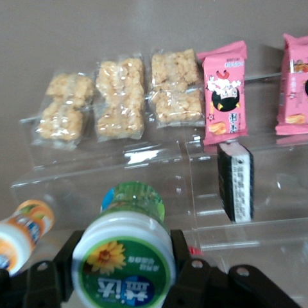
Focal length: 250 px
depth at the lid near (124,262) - 11.8 centimetres
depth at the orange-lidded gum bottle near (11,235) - 25.1 centimetres
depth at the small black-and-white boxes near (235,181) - 25.2 centimetres
